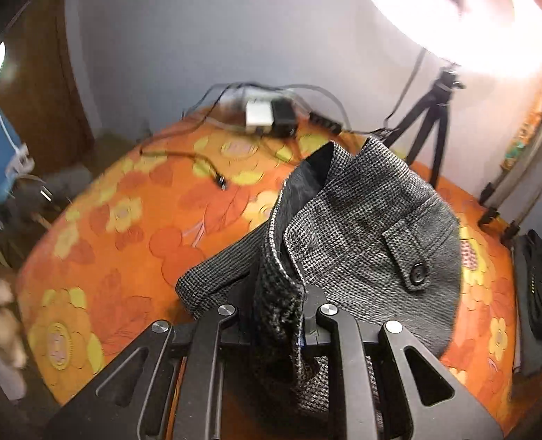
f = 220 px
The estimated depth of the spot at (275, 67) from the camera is 36.1 cm.
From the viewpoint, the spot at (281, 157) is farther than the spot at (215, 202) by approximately 6.1 cm.
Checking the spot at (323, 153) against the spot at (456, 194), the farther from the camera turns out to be the spot at (456, 194).
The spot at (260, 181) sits 28.7 cm from the camera.
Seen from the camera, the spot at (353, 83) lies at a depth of 31.1 cm.
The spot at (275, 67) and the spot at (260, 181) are 27.2 cm apart.
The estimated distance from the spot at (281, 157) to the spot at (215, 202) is 12.8 cm.
